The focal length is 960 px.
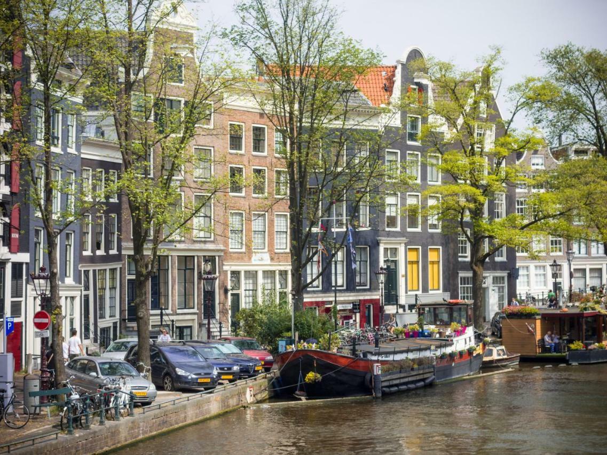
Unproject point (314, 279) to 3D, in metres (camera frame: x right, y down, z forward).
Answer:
(0.47, 2.32, 42.50)

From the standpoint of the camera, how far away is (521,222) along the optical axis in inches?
2036

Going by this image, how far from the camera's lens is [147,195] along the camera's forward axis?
3041 centimetres

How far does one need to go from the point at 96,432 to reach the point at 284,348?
16.5 metres

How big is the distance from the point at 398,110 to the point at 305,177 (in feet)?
30.3

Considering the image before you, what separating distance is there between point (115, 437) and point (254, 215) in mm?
30310

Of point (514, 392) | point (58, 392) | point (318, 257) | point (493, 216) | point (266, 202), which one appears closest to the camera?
point (58, 392)

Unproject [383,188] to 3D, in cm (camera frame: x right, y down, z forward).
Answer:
(464, -227, 5579)

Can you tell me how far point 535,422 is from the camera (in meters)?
30.0

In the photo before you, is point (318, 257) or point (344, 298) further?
point (344, 298)

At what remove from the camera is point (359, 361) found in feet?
115

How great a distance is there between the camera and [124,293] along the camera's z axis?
163ft

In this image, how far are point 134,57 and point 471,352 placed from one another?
20853mm

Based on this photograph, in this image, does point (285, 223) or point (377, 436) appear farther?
point (285, 223)

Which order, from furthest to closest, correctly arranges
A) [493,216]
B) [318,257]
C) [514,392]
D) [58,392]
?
[493,216] → [318,257] → [514,392] → [58,392]

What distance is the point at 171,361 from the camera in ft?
108

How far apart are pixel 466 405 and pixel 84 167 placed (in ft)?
75.3

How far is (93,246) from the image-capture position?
47.2m

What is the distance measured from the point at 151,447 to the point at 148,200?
8.88m

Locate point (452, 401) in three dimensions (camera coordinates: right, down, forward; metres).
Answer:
(5.49, 6.41, 35.12)

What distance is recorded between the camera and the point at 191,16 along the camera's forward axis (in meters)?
49.8

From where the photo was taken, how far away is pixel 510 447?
84.6 feet

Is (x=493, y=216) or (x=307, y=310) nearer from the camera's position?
(x=307, y=310)
